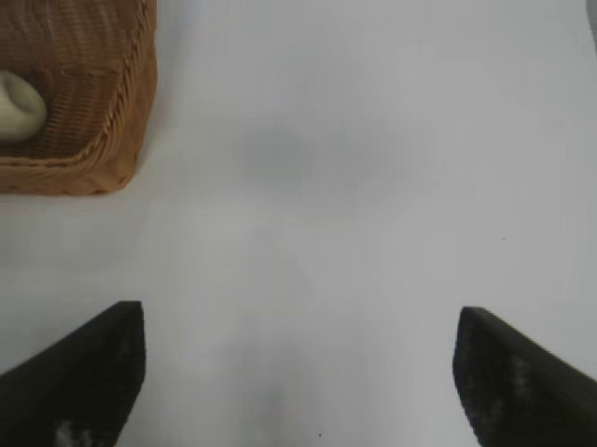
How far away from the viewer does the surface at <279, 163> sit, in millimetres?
401 mm
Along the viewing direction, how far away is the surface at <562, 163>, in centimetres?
39.5 cm
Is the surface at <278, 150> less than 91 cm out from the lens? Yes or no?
yes
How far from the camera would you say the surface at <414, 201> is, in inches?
15.0 in
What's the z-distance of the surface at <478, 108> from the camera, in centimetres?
42.4 cm
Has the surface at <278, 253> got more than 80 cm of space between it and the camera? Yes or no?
no
